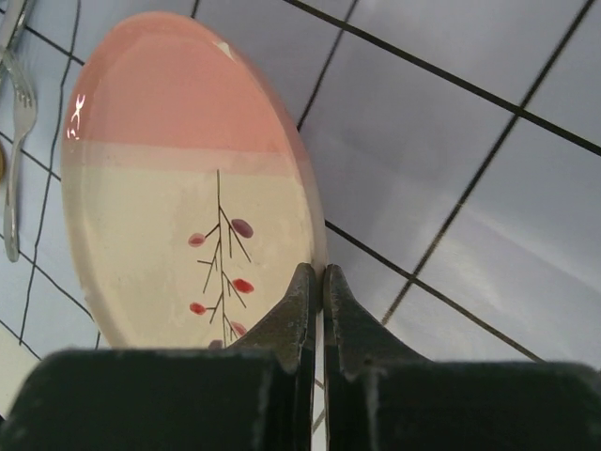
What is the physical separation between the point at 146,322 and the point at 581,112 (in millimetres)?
222

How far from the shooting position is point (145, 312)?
0.222 m

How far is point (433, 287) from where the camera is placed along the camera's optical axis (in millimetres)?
178

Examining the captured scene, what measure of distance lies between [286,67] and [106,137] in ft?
0.306

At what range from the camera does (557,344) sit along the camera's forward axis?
0.158 m

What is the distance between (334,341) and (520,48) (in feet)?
0.434

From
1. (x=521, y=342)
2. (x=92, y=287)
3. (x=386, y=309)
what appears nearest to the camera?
(x=521, y=342)

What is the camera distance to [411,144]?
0.170 m

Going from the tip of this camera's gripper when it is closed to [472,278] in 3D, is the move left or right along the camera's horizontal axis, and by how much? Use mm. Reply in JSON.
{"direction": "right", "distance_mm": 66}

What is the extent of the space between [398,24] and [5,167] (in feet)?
0.999

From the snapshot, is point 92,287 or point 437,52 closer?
point 437,52

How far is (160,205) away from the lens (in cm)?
19.3

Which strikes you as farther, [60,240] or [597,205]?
[60,240]

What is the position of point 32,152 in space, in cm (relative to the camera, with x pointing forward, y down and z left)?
(29.7, -5.2, 19.0)

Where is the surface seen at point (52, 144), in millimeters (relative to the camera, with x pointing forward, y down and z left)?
(284, -55, 168)

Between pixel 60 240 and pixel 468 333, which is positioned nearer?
pixel 468 333

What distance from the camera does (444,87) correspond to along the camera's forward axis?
0.159 metres

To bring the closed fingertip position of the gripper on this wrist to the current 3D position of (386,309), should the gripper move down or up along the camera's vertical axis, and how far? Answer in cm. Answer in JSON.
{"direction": "down", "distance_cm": 2.3}

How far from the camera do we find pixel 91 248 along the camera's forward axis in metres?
0.232

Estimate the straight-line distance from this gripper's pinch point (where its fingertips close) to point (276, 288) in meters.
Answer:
0.028

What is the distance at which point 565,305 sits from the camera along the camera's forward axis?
0.505 feet

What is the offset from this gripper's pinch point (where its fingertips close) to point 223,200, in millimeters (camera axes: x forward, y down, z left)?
(22, -27, 40)

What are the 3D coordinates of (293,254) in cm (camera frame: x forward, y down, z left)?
(15.9, 1.1, 0.3)

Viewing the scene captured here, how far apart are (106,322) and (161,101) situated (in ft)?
0.447

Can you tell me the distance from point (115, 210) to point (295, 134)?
0.114m

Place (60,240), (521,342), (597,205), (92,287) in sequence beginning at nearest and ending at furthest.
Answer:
(597,205) → (521,342) → (92,287) → (60,240)

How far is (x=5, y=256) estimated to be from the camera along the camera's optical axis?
343 millimetres
